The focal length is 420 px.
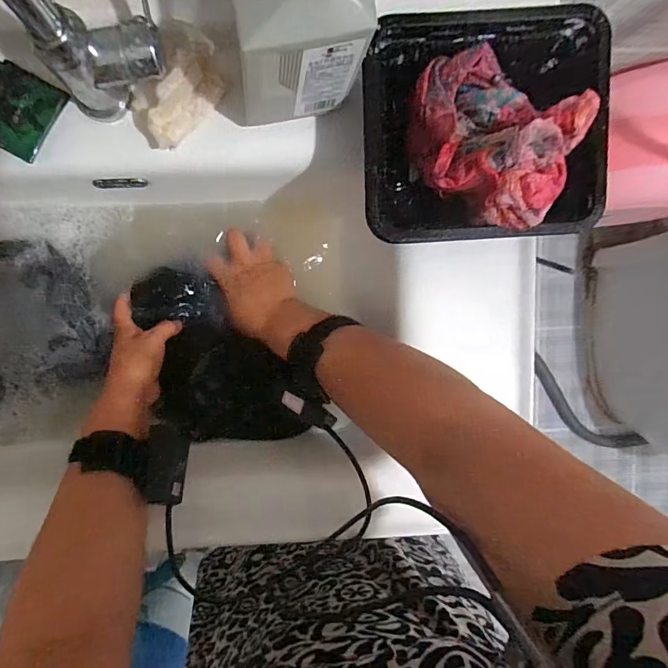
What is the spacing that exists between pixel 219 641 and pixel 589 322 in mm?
1261

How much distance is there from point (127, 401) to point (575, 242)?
1.279 m

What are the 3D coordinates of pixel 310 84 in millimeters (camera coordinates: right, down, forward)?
(-23, -187, 326)

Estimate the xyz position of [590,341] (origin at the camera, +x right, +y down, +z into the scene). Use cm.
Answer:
(72.3, 2.7, 134.9)

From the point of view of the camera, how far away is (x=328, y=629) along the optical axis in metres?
0.423

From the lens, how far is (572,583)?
0.196 metres

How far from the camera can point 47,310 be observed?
0.438 m

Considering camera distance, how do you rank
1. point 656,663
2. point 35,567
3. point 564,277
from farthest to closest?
1. point 564,277
2. point 35,567
3. point 656,663

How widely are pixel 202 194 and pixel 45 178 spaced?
0.166m

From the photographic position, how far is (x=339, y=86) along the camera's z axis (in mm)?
346

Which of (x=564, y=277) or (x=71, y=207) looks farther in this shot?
(x=564, y=277)

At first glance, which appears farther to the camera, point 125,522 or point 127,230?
point 127,230

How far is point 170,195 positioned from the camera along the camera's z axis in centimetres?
44.8

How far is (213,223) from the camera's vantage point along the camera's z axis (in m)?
0.464

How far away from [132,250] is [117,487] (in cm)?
26.1

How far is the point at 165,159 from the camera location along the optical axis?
0.433 m

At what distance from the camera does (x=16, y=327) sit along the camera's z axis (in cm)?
43.2

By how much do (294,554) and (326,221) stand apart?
19.55 inches

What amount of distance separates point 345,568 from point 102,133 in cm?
59.7

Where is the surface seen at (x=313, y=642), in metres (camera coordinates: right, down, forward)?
(-0.025, 0.300, 0.399)

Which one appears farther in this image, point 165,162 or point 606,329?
point 606,329

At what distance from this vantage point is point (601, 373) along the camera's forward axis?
133.7 centimetres

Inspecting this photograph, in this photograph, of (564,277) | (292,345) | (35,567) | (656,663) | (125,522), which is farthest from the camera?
(564,277)
